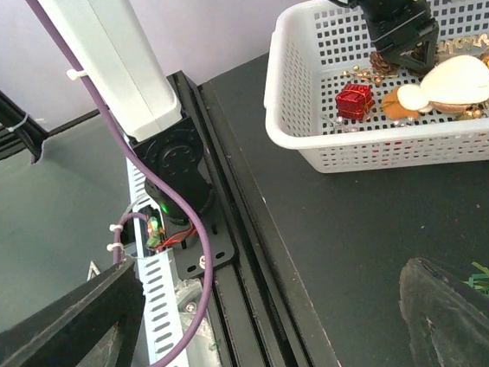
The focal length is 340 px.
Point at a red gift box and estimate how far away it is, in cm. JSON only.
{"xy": [355, 102], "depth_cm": 43.1}
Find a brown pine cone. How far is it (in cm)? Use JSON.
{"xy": [382, 67], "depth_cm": 45.5}
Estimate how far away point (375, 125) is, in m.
0.432
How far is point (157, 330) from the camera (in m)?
0.353
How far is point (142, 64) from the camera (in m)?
0.285
